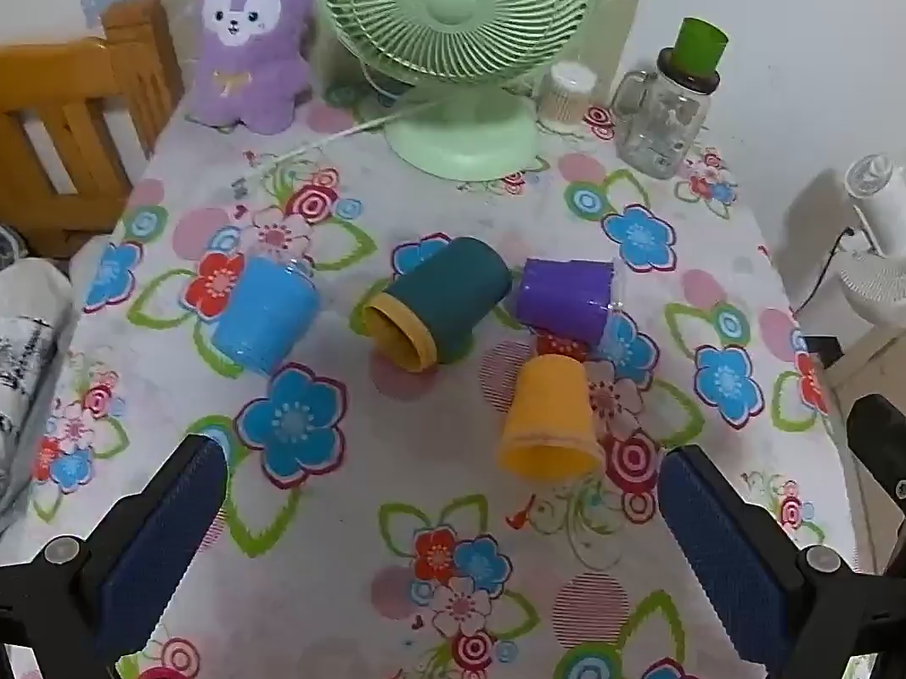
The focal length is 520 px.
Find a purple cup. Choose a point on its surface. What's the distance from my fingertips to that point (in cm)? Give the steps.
Where the fingertips would meet: pixel (437, 425), depth: about 13.1 cm
Purple cup: pixel (563, 298), depth: about 40.1 cm
Ahead = object depth - fingertip depth = 40.1 - 13.1 = 27.0 cm
Right of the fingertips: about 9.8 cm
Down from the fingertips: about -2.8 cm
Straight-line distance = sqrt(ahead^2 + right^2 + down^2) = sqrt(27.0^2 + 9.8^2 + (-2.8)^2) = 28.9 cm
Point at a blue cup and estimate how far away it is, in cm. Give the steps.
Position in the image: (275, 301)
Edges: (243, 366), (293, 264)
Size in the image = sqrt((293 - 243)^2 + (366 - 264)^2) = 114 px
True size: about 8.5 cm
Distance = focal length * true size / size in the image = 520 * 8.5 / 114 = 38.8 cm
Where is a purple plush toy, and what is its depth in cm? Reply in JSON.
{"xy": [256, 2], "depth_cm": 46.5}
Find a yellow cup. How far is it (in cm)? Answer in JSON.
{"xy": [549, 443], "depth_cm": 31.2}
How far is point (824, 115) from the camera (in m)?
0.645
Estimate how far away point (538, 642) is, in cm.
29.7
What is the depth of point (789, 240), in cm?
90.0
